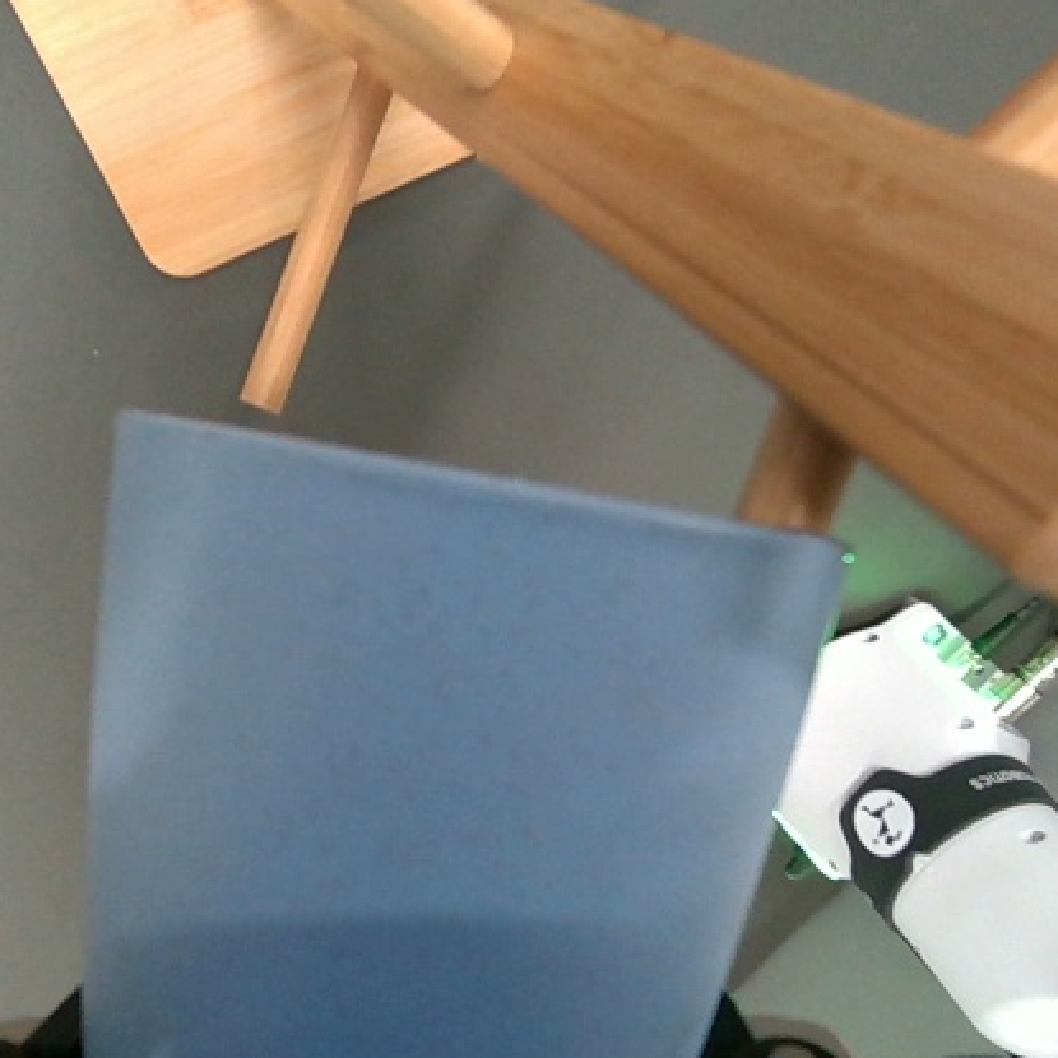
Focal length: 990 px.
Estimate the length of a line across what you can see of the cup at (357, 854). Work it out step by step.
True span ≈ 6.5 cm
Endpoints: (90, 804), (741, 927)
Span in pixels = sqrt((741 - 90)^2 + (927 - 804)^2) = 663 px
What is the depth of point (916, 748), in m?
0.570
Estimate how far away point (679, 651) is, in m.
0.081
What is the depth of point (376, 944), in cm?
8.7
